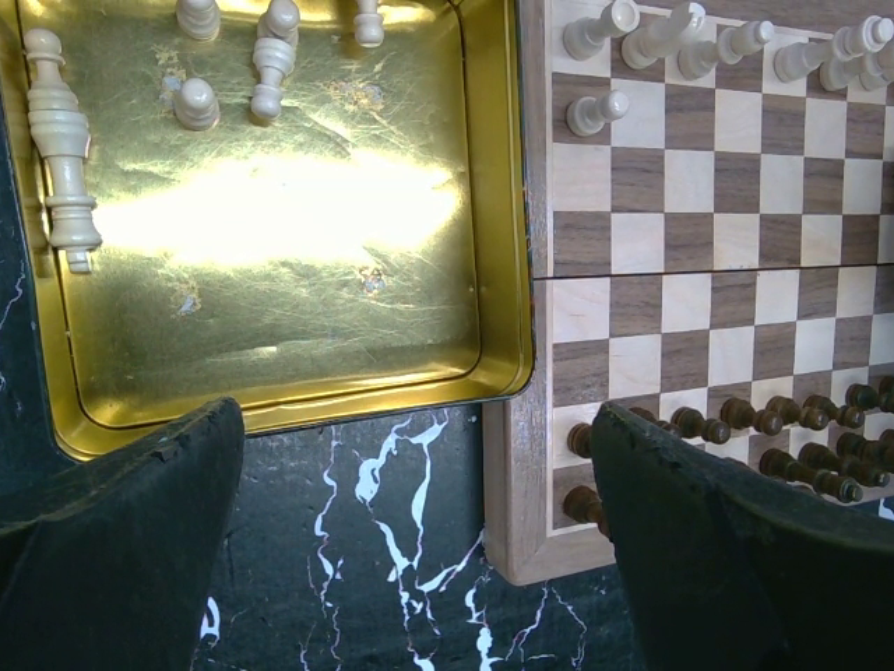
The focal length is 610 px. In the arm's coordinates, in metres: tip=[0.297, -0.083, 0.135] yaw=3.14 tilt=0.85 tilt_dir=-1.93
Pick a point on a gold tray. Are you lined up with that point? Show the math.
Gold tray: pixel (306, 287)
Going straight down, the gripper lands at: (319, 358)
Offset right in the image ≈ -0.005 m
Offset up in the image ≈ 0.030 m
Image right, in the arm's axes = (cos(yaw), sin(yaw)) = (cos(3.14), sin(3.14)) = (-1.000, 0.002)
Image up, in the arm's axes = (-sin(yaw), cos(yaw)) = (-0.002, -1.000)
Move = offset right * image right + offset up * image up = -0.005 * (-1.000, 0.002) + 0.030 * (-0.002, -1.000) = (0.005, -0.030) m
Goal = tip + move = (0.297, -0.083) + (0.005, -0.030) = (0.302, -0.113) m
Distance to move = sqrt(0.005^2 + (-0.030)^2) = 0.030 m
Lined up (within 0.02 m)? 0.030 >= 0.02, so no
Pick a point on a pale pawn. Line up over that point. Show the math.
Pale pawn: pixel (594, 112)
Going straight down, the gripper lands at: (319, 358)
Offset right in the image ≈ 0.111 m
Offset up in the image ≈ 0.103 m
Image right, in the arm's axes = (cos(yaw), sin(yaw)) = (cos(3.14), sin(3.14)) = (-1.000, 0.002)
Image up, in the arm's axes = (-sin(yaw), cos(yaw)) = (-0.002, -1.000)
Move = offset right * image right + offset up * image up = 0.111 * (-1.000, 0.002) + 0.103 * (-0.002, -1.000) = (-0.111, -0.103) m
Goal = tip + move = (0.297, -0.083) + (-0.111, -0.103) = (0.186, -0.186) m
Distance to move = sqrt((-0.111)^2 + (-0.103)^2) = 0.151 m
Already lined up (within 0.02 m)? 0.151 >= 0.02, so no
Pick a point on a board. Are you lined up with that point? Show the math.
Board: pixel (729, 238)
Going straight down, the gripper lands at: (319, 358)
Offset right in the image ≈ 0.202 m
Offset up in the image ≈ 0.053 m
Image right, in the arm's axes = (cos(yaw), sin(yaw)) = (cos(3.14), sin(3.14)) = (-1.000, 0.002)
Image up, in the arm's axes = (-sin(yaw), cos(yaw)) = (-0.002, -1.000)
Move = offset right * image right + offset up * image up = 0.202 * (-1.000, 0.002) + 0.053 * (-0.002, -1.000) = (-0.202, -0.053) m
Goal = tip + move = (0.297, -0.083) + (-0.202, -0.053) = (0.095, -0.136) m
Distance to move = sqrt((-0.202)^2 + (-0.053)^2) = 0.209 m
Lined up (within 0.02 m)? 0.209 >= 0.02, so no
